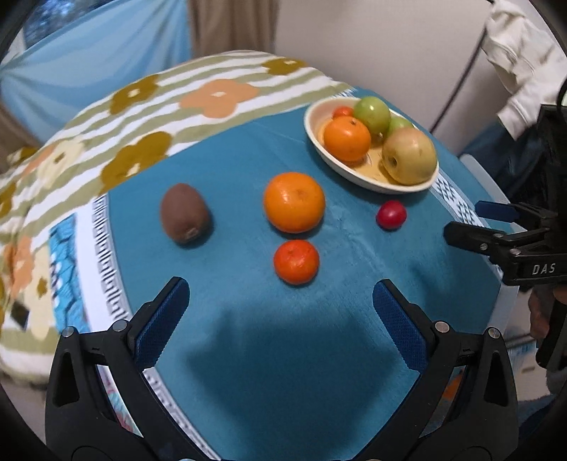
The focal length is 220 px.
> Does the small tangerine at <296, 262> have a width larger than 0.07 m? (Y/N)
N
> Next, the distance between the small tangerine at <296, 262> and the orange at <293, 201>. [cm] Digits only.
5.0
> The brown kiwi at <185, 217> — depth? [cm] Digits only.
18.0
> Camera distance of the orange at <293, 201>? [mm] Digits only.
183
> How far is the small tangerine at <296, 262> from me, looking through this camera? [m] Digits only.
0.168
